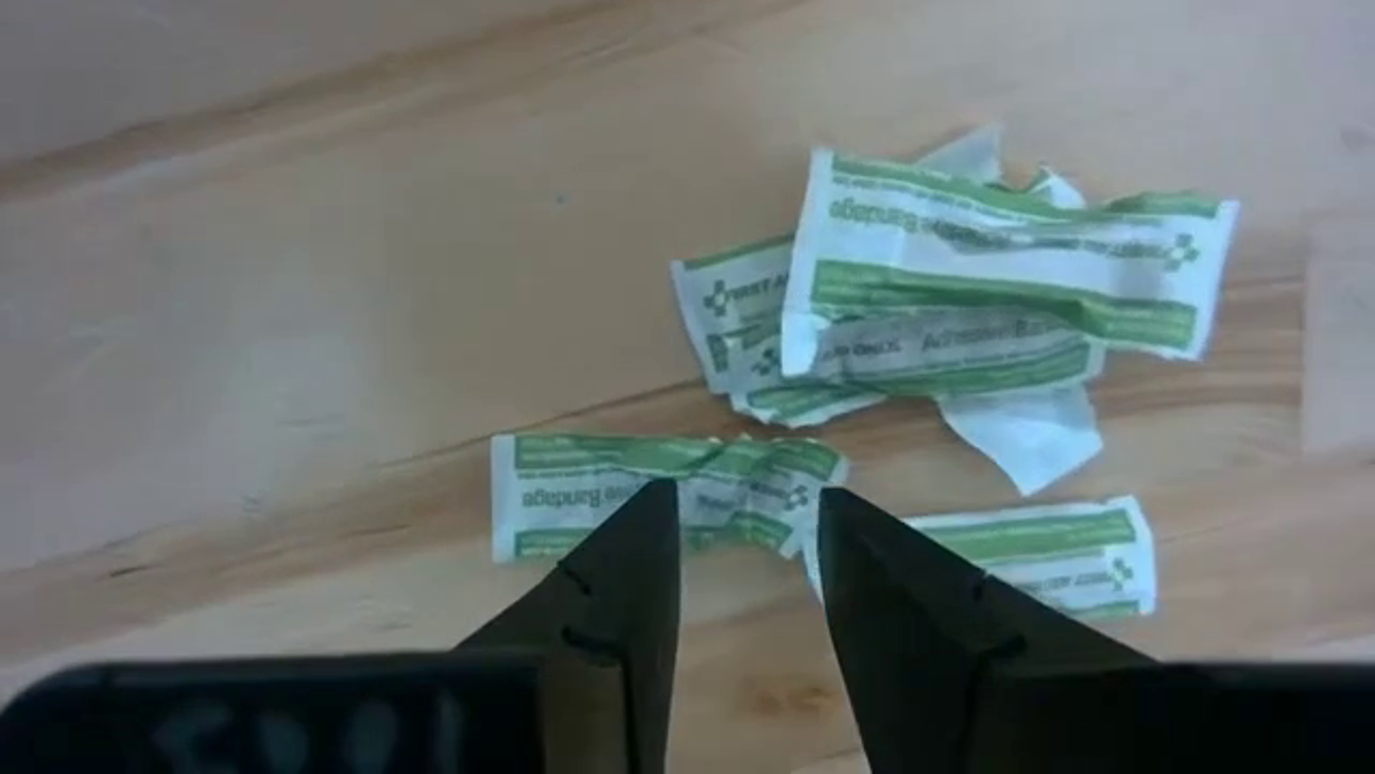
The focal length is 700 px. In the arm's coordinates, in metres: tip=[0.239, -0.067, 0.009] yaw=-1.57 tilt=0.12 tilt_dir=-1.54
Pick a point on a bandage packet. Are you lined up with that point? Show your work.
Bandage packet: pixel (566, 476)
Going straight down, the gripper lands at: (752, 502)
Error right in the picture: about -0.029 m
Error up in the picture: about 0.005 m
Picture right, in the arm's axes = (cos(yaw), sin(yaw)) = (cos(-1.57), sin(-1.57)) = (0.001, -1.000)
Picture up, in the arm's axes = (-sin(yaw), cos(yaw)) = (1.000, 0.001)
Move = error right * picture right + error up * picture up = -0.029 * (0.001, -1.000) + 0.005 * (1.000, 0.001) = (0.005, 0.029) m
Target = tip + move = (0.239, -0.067) + (0.005, 0.029) = (0.244, -0.038) m
Distance to move = sqrt(0.005^2 + 0.029^2) = 0.029 m
Lined up (within 0.02 m)? 0.029 >= 0.02, so no
